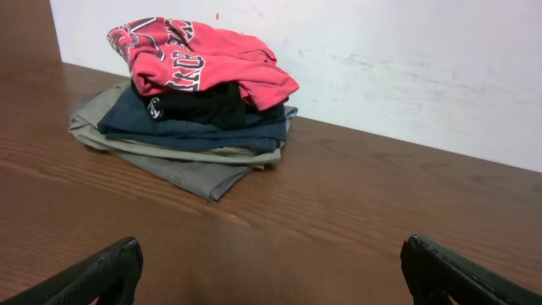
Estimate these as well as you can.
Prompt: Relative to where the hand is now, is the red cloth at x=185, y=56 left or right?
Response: Left

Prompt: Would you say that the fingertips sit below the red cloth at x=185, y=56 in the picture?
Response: Yes

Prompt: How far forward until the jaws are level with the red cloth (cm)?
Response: 31.1 centimetres

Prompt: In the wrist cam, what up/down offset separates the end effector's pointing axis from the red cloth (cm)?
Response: Up 2.8 centimetres

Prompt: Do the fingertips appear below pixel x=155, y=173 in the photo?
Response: Yes

